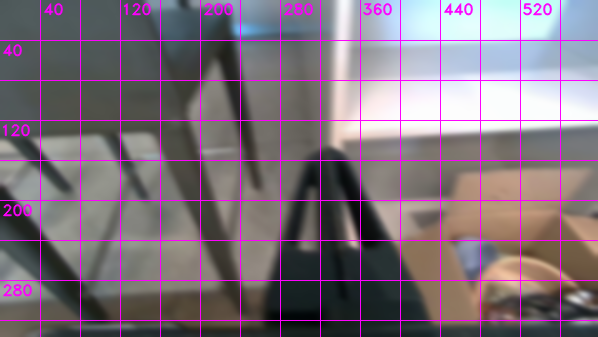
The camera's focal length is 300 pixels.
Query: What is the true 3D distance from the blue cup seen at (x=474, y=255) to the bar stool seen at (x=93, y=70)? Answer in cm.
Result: 69.5 cm
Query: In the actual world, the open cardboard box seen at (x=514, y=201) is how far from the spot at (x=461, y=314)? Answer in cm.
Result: 25.9 cm
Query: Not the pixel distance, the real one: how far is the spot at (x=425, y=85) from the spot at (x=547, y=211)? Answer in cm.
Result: 37.2 cm
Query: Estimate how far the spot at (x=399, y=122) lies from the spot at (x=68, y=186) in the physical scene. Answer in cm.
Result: 111.3 cm
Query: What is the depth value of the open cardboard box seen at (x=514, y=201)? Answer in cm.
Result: 59.1 cm
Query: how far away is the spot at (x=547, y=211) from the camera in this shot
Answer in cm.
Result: 61.0 cm
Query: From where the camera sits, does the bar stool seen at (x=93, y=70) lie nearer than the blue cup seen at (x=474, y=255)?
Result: Yes
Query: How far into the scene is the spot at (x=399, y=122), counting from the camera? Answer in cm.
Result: 47.1 cm
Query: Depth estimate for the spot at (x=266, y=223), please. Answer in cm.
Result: 90.0 cm
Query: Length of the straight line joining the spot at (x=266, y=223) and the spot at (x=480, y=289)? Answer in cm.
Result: 56.4 cm
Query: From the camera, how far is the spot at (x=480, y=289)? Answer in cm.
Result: 52.0 cm
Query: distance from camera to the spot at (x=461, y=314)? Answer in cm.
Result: 48.6 cm
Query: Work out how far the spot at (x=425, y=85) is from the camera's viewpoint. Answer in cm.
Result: 55.4 cm
